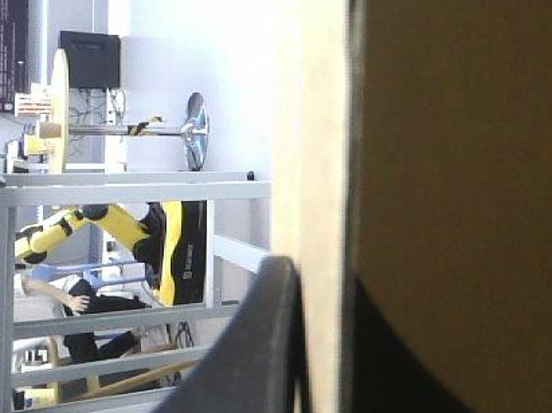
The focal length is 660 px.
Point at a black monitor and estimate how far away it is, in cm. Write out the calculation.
Pixel: (93, 52)
Edge pixels: (88, 87), (90, 33)
Size in the image = sqrt((90 - 88)^2 + (87 - 33)^2) = 54 px
Real size ≈ 43.0 cm
Depth = focal length * real size / size in the image = 660 * 43.0 / 54 = 525.6 cm
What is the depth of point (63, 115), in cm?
344.2
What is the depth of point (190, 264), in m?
3.527
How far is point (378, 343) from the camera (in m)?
0.086
